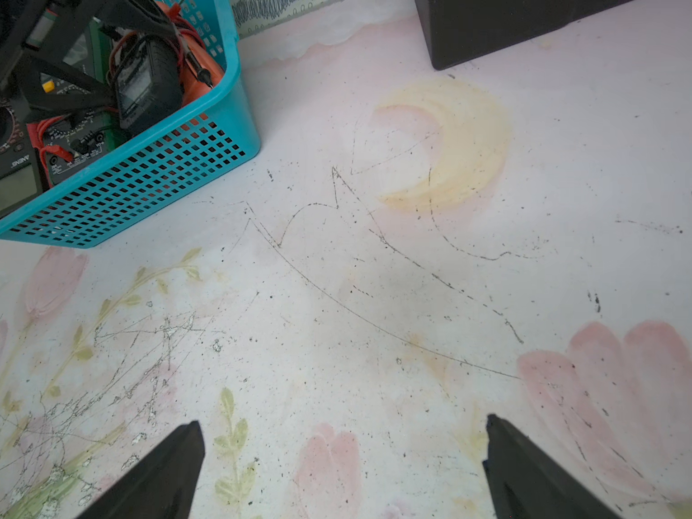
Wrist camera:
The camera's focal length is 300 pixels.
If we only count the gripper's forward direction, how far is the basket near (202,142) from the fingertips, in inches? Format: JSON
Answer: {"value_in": 10.8}
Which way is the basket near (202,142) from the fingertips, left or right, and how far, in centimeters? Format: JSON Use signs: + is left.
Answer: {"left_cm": 14.5}
